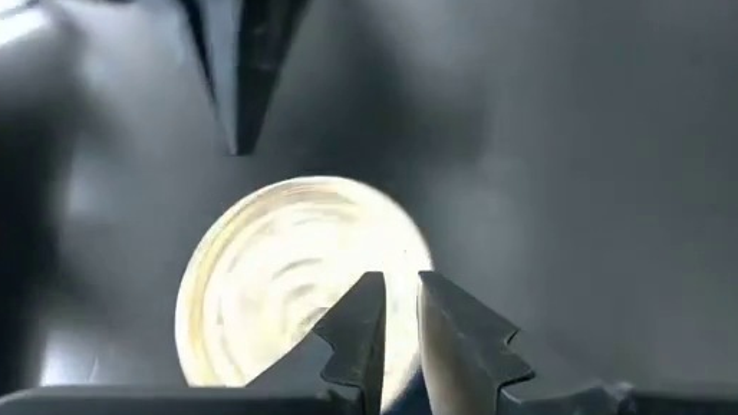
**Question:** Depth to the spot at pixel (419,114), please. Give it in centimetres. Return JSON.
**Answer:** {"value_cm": 21.2}

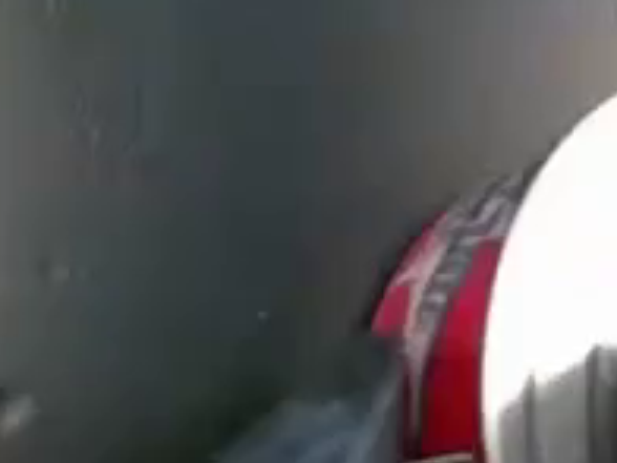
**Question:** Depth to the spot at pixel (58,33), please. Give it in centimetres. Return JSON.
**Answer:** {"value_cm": 11.1}

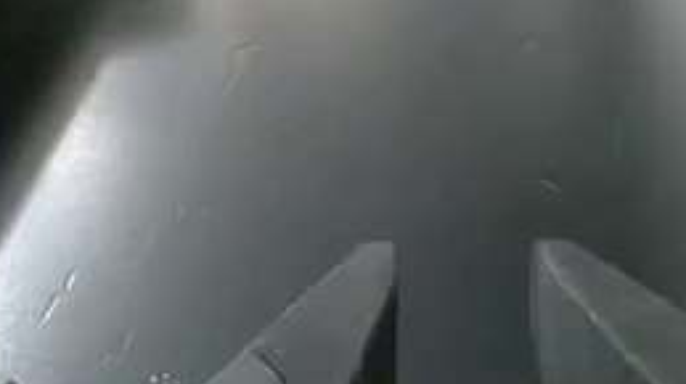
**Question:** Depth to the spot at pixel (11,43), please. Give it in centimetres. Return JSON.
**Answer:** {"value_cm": 31.9}

